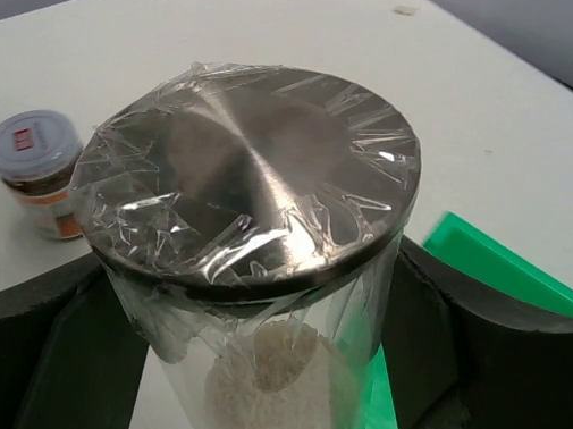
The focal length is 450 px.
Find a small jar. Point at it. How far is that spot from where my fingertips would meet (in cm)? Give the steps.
Where the fingertips would meet: pixel (268, 230), depth ≈ 14.9 cm
Small jar: pixel (33, 150), depth ≈ 31.1 cm
Ahead = object depth − fingertip depth = 31.1 − 14.9 = 16.2 cm
Right of the fingertips ≈ -17.3 cm
Down from the fingertips ≈ -3.8 cm
Distance = √(ahead² + right² + down²) = √(16.2² + (-17.3)² + (-3.8)²) = 24.0 cm
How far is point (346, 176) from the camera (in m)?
0.08
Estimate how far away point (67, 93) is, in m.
0.49
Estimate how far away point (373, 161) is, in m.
0.09
